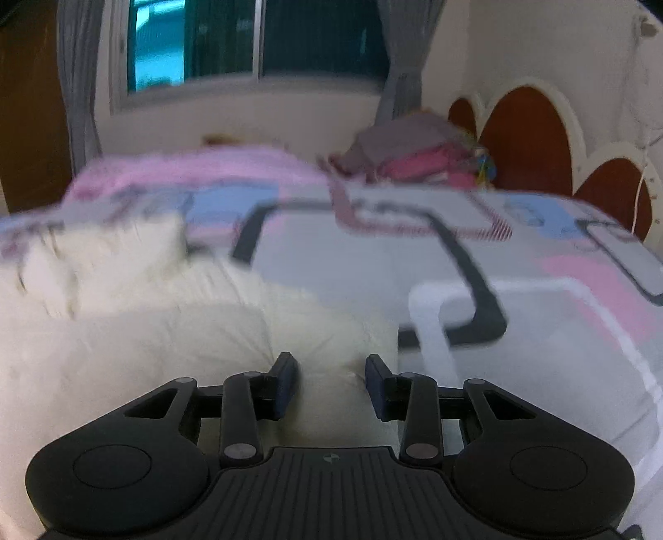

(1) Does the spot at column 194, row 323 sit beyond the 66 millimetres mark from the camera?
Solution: yes
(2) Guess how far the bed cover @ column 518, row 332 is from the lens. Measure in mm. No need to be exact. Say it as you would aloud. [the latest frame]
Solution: two hundred twenty-seven millimetres
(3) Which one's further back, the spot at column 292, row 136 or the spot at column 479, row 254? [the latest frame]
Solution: the spot at column 292, row 136
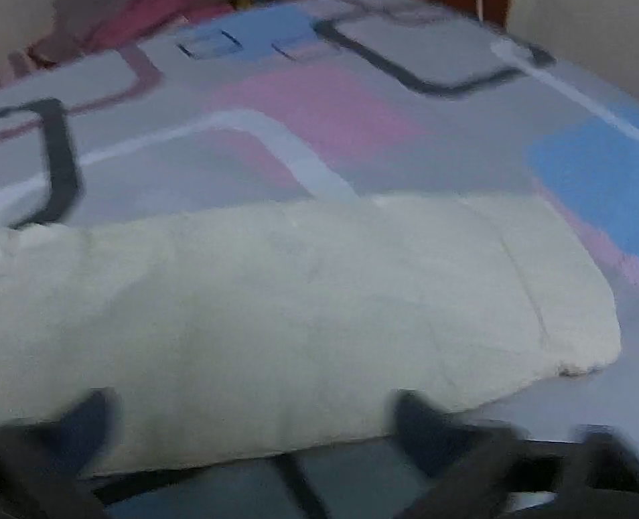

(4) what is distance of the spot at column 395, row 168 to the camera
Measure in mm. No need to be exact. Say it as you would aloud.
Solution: three hundred fifty-six millimetres
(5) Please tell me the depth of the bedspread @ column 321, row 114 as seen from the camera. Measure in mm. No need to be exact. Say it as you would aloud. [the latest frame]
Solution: four hundred thirteen millimetres
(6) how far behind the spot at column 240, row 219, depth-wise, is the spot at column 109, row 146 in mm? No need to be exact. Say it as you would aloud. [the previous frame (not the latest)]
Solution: nine hundred seventy-two millimetres
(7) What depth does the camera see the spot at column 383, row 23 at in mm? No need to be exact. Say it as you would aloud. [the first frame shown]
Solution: one thousand one hundred ninety-eight millimetres
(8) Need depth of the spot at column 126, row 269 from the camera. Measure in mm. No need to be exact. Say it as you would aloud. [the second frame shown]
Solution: two hundred seventy millimetres
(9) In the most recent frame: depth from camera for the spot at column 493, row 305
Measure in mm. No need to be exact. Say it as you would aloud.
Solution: two hundred fifty-eight millimetres
